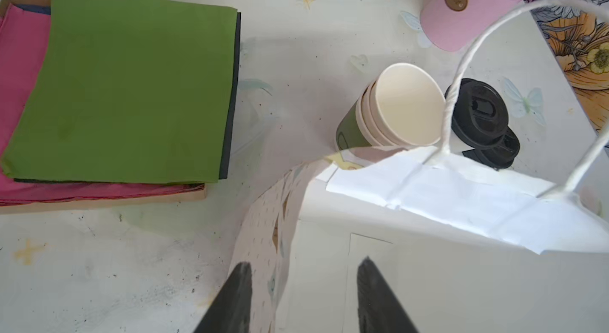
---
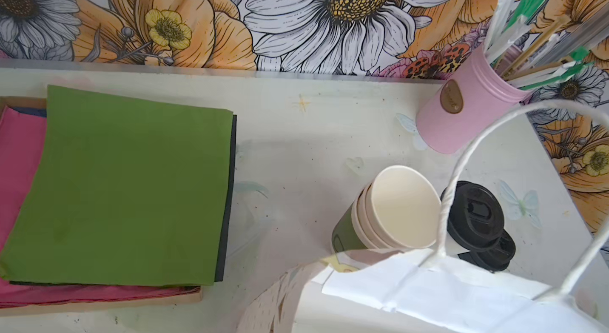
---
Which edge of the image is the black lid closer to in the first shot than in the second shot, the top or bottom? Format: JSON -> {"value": "top"}
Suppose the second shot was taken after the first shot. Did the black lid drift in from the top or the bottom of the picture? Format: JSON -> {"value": "the top"}
